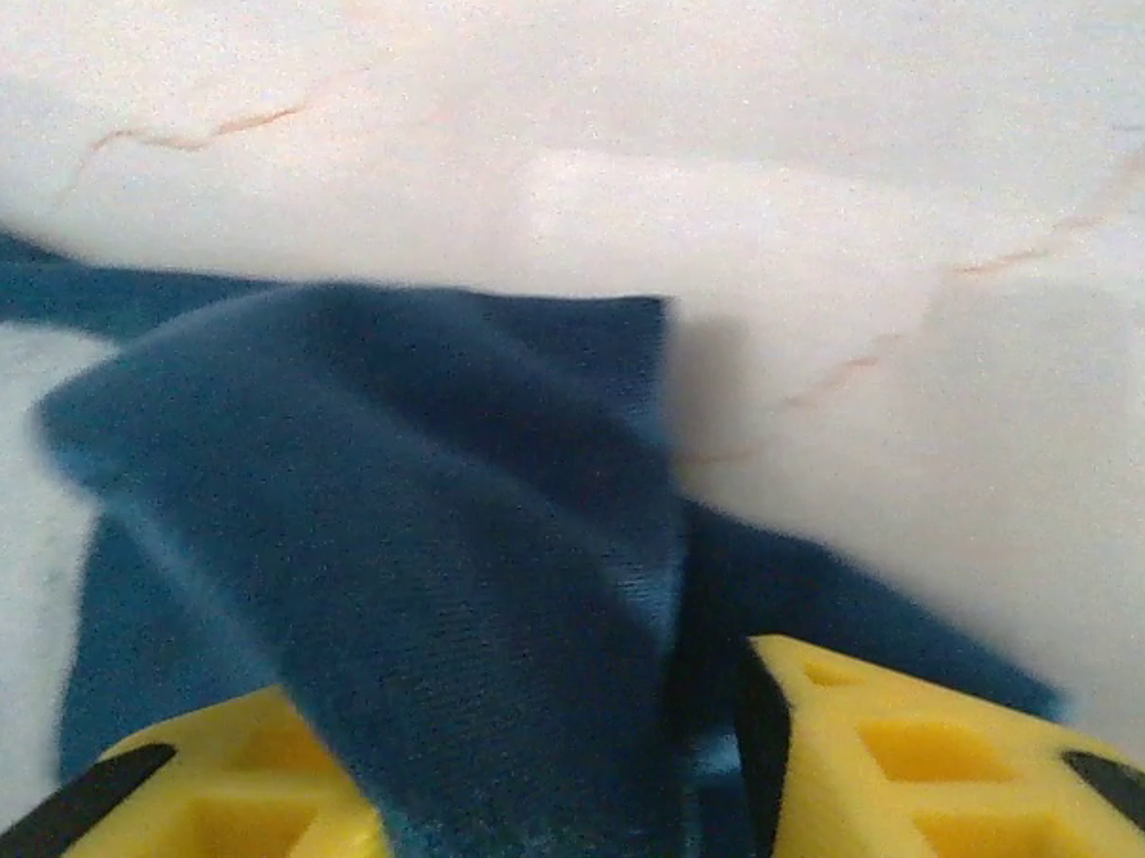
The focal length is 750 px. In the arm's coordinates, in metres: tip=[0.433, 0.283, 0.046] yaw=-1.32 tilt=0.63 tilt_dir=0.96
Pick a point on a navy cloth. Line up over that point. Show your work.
Navy cloth: pixel (512, 536)
Spot straight below the gripper: (613, 669)
Offset right in the picture: about -0.005 m
Offset up in the picture: about 0.019 m
Picture right, in the arm's axes = (cos(yaw), sin(yaw)) = (cos(-1.32), sin(-1.32)) = (0.248, -0.969)
Picture up, in the arm's axes = (-sin(yaw), cos(yaw)) = (0.969, 0.248)
Move = offset right * picture right + offset up * picture up = -0.005 * (0.248, -0.969) + 0.019 * (0.969, 0.248) = (0.017, 0.010) m
New position = tip + move = (0.433, 0.283) + (0.017, 0.010) = (0.450, 0.293) m
Distance to move = sqrt(0.017^2 + 0.010^2) = 0.01972 m
Lined up before moving (within 0.02 m)? 0.01972 < 0.02, so yes
